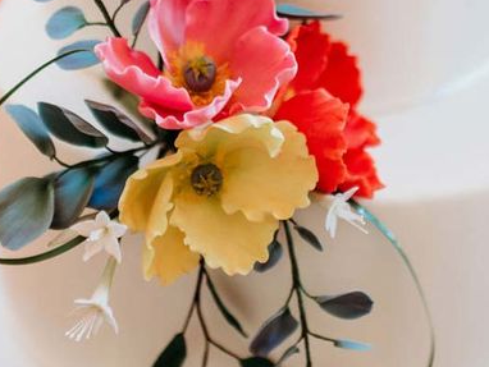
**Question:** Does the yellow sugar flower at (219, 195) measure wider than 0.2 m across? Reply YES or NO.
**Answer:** NO.

